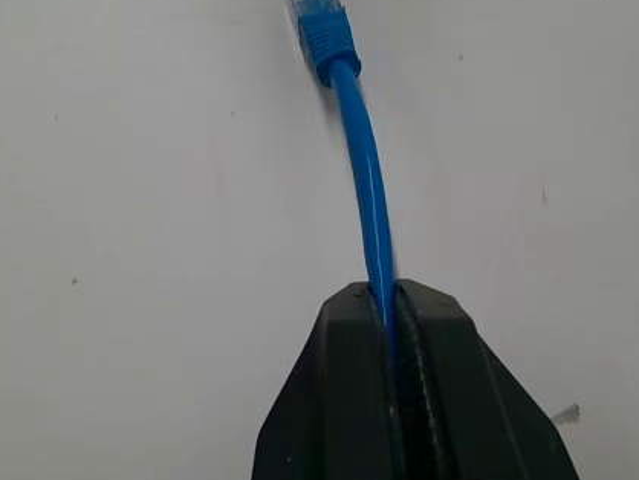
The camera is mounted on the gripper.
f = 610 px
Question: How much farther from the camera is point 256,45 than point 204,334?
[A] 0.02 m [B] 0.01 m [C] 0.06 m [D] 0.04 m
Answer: D

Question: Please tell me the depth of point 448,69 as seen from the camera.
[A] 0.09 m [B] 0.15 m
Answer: B

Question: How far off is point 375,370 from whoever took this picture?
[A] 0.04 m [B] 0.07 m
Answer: B

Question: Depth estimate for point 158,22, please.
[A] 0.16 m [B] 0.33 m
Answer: A

